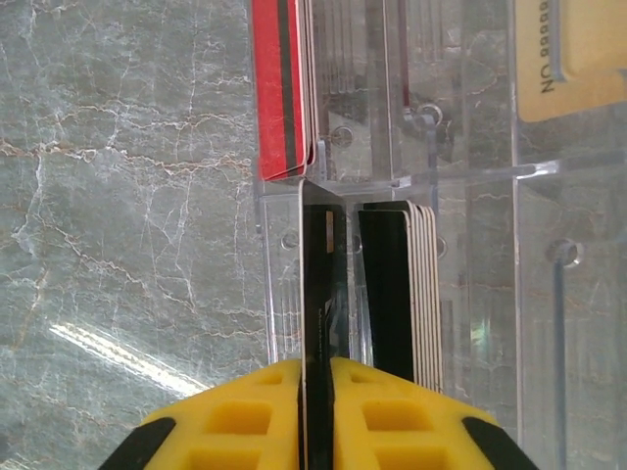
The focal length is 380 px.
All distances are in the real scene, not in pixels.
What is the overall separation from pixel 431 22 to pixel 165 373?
0.185 metres

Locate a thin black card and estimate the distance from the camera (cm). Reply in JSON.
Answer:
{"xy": [315, 274], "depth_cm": 8.5}

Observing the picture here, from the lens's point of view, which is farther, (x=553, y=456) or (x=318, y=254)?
(x=553, y=456)

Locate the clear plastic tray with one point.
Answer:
[470,176]

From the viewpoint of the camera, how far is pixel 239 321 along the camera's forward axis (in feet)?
0.540

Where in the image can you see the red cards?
[282,88]

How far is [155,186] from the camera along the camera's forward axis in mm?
164

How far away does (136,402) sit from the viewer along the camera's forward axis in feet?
0.564

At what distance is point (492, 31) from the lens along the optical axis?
14.6 centimetres

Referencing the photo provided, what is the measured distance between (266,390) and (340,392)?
0.014 meters

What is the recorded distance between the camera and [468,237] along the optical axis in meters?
0.152

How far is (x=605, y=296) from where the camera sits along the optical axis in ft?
0.487

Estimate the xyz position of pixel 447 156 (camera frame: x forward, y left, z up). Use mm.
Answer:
(151, -51, 30)

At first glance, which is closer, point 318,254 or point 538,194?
point 318,254

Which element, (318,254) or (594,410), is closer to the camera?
(318,254)

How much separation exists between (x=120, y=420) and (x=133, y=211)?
9.6 centimetres

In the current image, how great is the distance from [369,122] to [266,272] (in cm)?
7.5

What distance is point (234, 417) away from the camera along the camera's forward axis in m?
0.070

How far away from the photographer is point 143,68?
16.2 cm

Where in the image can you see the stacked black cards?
(392, 284)

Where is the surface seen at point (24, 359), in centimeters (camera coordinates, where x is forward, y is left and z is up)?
(17.6, 13.6, -6.0)
